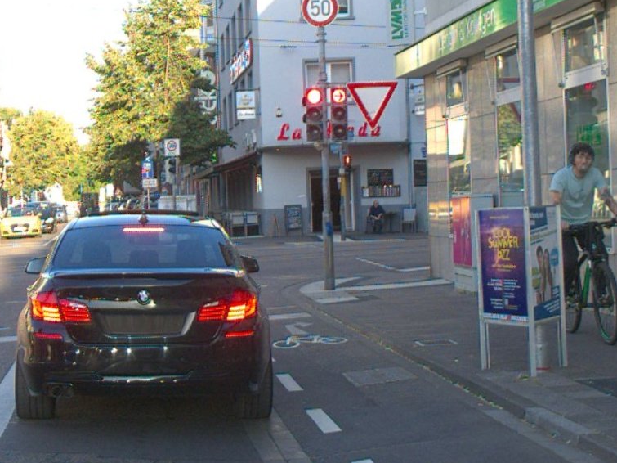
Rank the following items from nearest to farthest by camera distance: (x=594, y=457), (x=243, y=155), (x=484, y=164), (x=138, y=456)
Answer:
(x=594, y=457), (x=138, y=456), (x=484, y=164), (x=243, y=155)

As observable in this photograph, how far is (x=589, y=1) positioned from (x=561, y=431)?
23.9 ft

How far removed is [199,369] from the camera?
8.77 m

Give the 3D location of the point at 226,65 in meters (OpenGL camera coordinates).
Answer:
(-4.00, 7.75, -64.46)

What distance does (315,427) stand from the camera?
30.2 ft

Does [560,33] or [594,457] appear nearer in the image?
[594,457]

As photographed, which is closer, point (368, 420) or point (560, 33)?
point (368, 420)

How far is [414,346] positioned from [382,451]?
4.48m

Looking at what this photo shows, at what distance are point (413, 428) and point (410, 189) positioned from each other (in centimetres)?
4253

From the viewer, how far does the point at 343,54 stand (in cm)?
5060

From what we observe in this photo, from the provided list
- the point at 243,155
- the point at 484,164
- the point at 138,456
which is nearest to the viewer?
the point at 138,456

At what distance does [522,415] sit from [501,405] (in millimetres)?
610

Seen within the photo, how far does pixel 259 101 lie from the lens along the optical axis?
166 feet

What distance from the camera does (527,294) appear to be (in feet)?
34.5

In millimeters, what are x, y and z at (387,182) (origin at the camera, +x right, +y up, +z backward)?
(3004, 1816, -50883)

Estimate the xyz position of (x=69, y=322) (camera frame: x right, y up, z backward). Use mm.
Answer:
(-1603, -587, -8775)

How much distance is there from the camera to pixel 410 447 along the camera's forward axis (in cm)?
832

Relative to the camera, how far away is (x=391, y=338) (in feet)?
44.8

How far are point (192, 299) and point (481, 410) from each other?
7.15 ft

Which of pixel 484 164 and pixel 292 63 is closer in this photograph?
pixel 484 164

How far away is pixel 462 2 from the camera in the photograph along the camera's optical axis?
67.6 feet

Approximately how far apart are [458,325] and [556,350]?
276cm

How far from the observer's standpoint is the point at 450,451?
8.09 meters
